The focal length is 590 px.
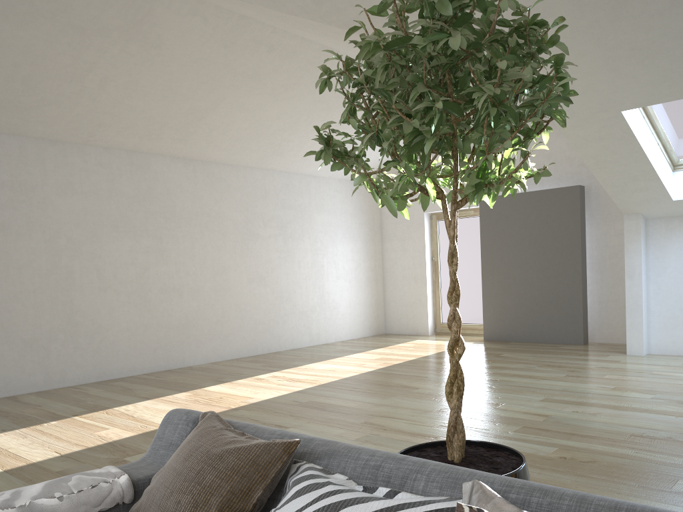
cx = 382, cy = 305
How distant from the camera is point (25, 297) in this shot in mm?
6383

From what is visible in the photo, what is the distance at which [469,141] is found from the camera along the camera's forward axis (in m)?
1.76

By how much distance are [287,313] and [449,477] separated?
806 centimetres

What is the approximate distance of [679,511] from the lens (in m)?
2.69

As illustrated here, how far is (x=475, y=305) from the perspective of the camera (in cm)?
1004

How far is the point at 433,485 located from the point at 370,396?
4188 millimetres

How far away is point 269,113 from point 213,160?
1192mm

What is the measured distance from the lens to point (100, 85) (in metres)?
6.01

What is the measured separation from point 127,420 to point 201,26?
374cm

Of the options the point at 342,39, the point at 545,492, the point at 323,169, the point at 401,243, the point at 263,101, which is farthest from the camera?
the point at 401,243

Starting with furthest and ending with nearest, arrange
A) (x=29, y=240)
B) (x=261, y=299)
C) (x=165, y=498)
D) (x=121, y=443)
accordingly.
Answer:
(x=261, y=299), (x=29, y=240), (x=121, y=443), (x=165, y=498)

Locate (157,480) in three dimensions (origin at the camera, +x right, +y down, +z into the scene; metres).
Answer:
(-0.64, 0.49, 1.67)

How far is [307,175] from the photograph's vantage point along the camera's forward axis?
31.3ft

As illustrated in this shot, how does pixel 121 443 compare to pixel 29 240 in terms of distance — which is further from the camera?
pixel 29 240

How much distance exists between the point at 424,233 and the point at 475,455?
8.66 m

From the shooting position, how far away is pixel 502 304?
29.9ft

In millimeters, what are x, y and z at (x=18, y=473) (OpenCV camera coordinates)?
(-2252, 1039, 3661)

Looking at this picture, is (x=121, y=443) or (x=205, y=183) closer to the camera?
(x=121, y=443)

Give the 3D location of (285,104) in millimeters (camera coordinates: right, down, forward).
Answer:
(-1213, -2519, 7425)

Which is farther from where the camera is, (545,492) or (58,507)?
(58,507)

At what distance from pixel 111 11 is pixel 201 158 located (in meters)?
2.88

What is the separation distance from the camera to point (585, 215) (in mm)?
8391

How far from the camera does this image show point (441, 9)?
1.39 m
